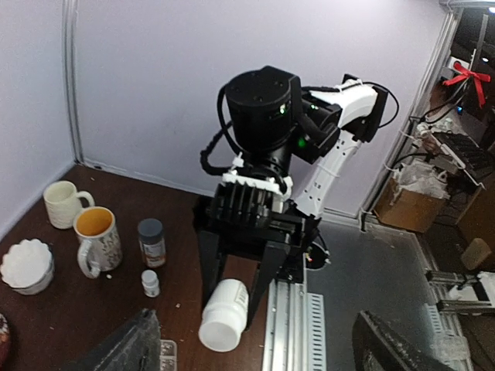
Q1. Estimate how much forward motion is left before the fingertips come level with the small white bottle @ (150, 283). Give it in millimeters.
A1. Roughly 276 mm.

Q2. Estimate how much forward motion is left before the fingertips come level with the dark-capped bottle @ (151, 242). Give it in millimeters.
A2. Roughly 336 mm.

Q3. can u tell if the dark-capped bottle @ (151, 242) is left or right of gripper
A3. Left for the dark-capped bottle @ (151, 242).

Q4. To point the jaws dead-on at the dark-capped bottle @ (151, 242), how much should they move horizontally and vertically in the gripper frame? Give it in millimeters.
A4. The alignment correction needed for the dark-capped bottle @ (151, 242) in the gripper's frame is 208 mm left and 201 mm down.

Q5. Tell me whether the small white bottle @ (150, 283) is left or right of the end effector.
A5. Pretty sure it's left.

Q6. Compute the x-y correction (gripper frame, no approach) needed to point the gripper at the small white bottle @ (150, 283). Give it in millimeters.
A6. It's 203 mm left and 256 mm down in the gripper's frame.

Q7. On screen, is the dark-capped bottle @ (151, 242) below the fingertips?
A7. No.

